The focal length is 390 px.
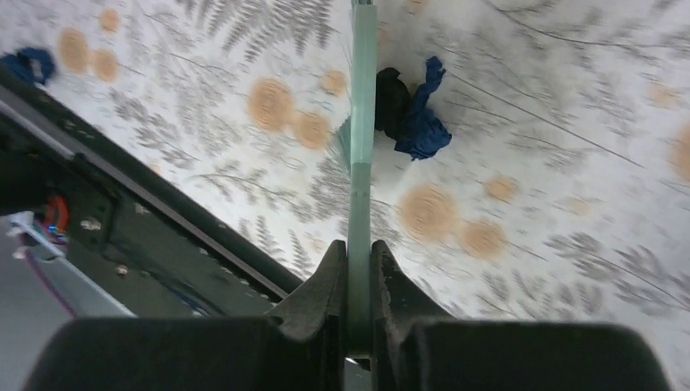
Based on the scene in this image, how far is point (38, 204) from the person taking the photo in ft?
1.33

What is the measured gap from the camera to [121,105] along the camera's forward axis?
1.192 ft

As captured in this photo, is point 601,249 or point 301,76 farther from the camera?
point 301,76

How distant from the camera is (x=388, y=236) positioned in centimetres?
29.1

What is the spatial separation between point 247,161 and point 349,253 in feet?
0.74

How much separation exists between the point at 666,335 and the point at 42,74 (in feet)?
1.83

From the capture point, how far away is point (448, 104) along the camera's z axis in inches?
10.07

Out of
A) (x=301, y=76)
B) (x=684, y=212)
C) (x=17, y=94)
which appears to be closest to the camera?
(x=684, y=212)

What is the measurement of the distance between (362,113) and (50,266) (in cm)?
47.1

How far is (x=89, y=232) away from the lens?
0.41 m

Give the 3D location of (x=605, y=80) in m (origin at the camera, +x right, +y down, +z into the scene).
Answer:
(0.153, -0.068, 0.220)

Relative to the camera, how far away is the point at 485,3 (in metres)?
0.24

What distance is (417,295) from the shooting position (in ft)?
0.30

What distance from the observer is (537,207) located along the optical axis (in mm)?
248

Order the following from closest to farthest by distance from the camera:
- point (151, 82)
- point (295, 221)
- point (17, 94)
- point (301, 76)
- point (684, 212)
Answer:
point (684, 212), point (301, 76), point (295, 221), point (151, 82), point (17, 94)

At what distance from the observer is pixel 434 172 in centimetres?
26.9

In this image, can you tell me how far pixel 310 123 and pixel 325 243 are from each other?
0.10 meters

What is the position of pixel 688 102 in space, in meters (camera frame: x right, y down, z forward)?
(0.193, -0.052, 0.207)

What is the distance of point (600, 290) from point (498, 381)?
0.27m

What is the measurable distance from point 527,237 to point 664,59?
127 mm

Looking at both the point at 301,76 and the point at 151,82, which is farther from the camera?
the point at 151,82

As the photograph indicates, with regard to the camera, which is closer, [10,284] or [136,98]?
[136,98]

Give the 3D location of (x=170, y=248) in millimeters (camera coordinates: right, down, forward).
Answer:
(-167, 51, 378)
